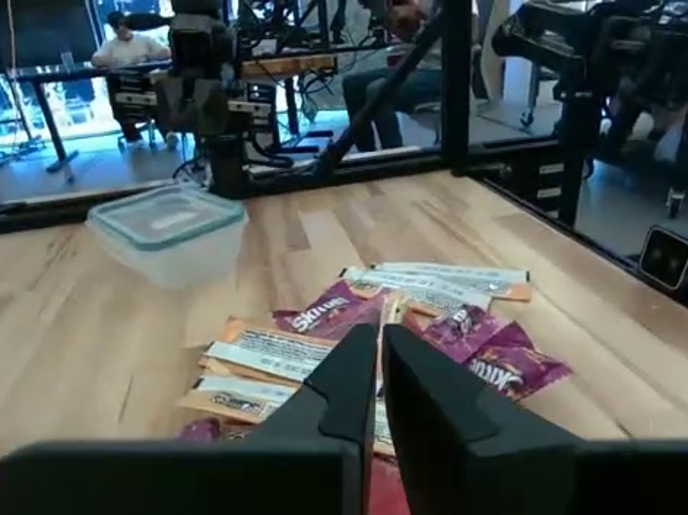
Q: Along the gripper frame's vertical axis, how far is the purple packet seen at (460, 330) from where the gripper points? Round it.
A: 10 centimeters down
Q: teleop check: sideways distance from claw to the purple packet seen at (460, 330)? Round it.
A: 8 centimeters right
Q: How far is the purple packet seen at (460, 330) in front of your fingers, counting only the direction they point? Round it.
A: ~21 centimeters
